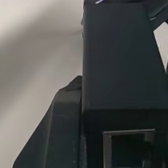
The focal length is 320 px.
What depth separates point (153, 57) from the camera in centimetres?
7.7

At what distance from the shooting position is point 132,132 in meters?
0.07

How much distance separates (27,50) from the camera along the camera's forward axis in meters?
0.28

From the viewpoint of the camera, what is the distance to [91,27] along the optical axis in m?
0.09

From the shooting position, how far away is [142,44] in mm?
81

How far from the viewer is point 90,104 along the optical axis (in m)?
0.07

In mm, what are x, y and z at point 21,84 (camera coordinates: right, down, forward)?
(-48, 0, 246)

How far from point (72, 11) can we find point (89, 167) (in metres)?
0.32

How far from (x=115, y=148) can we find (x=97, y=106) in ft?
0.04

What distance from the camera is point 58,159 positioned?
6.2 centimetres

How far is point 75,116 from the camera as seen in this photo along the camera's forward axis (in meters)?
0.07

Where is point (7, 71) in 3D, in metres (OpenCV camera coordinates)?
(-0.059, -0.010, 0.245)

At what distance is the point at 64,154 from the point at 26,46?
22.6cm

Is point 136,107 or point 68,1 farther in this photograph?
point 68,1

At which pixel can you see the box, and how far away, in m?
(122, 69), 0.075 m

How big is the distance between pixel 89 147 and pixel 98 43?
27 millimetres

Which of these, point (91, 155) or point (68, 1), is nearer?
point (91, 155)
